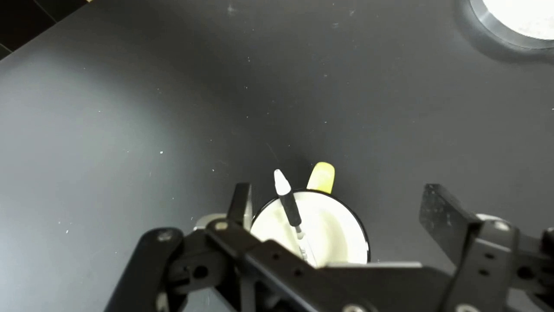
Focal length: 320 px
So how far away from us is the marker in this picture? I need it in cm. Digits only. 24.2
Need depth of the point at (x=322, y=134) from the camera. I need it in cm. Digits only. 35.3
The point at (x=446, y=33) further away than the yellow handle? yes
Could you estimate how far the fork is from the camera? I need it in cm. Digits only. not found
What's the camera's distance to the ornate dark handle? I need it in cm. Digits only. not visible
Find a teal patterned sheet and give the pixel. not in this picture
